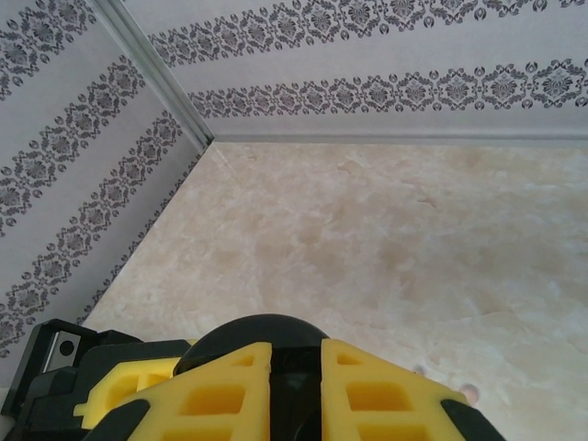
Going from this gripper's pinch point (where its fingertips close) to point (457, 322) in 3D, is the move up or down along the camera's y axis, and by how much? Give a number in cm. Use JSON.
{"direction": "down", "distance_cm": 7.5}

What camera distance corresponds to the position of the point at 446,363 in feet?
1.25

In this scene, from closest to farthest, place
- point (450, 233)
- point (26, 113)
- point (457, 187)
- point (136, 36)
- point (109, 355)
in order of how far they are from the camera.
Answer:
point (109, 355) < point (450, 233) < point (457, 187) < point (26, 113) < point (136, 36)

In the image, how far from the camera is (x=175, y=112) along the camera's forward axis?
81.4 cm

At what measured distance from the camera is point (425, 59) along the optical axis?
1.660ft

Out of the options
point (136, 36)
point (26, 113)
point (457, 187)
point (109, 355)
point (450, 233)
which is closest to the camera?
point (109, 355)

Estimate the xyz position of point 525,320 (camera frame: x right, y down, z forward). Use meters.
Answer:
(0.244, 0.101, 0.378)

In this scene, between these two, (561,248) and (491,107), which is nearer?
(561,248)

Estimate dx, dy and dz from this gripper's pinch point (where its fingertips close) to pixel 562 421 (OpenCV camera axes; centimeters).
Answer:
(23.9, 14.0, 22.6)

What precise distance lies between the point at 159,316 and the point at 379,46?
53.1 centimetres

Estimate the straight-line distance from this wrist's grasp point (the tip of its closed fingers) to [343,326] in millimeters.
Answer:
373

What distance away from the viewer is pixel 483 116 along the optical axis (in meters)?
0.54

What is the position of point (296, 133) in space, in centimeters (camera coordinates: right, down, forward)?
(0.4, -18.6, 74.3)

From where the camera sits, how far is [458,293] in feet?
1.38

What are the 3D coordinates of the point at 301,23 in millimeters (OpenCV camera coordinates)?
(11, -304, 542)

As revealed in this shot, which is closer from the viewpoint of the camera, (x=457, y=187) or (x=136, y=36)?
(x=457, y=187)

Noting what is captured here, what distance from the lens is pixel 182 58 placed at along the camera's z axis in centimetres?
71.1

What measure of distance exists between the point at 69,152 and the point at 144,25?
279 millimetres

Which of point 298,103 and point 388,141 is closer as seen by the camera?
point 388,141

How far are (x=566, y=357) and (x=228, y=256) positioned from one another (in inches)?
17.92

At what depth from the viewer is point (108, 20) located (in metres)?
0.66

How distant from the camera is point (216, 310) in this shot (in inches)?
21.28

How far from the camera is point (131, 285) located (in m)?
0.65

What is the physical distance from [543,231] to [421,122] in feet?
0.85

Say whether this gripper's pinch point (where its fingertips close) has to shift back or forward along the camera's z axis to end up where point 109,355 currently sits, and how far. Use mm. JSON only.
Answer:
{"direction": "forward", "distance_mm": 30}

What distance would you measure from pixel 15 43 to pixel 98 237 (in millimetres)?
346

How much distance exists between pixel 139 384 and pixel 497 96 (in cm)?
56.3
